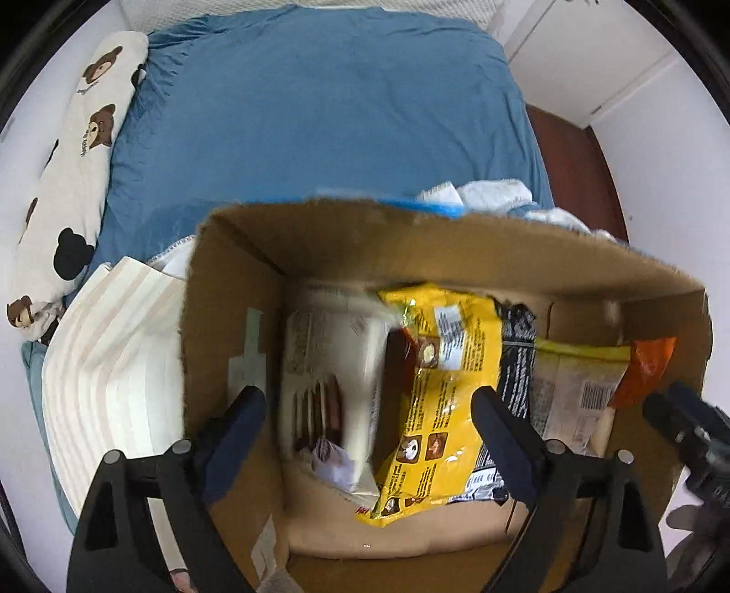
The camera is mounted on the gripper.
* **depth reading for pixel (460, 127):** 0.528 m
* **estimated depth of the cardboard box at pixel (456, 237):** 0.101 m
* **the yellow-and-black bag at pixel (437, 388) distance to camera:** 0.140 m
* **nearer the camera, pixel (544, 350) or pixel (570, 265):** Pixel (570, 265)
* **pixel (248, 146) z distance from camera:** 0.501 m
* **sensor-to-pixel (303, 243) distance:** 0.116 m
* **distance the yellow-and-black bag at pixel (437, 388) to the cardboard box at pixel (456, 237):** 0.079 m
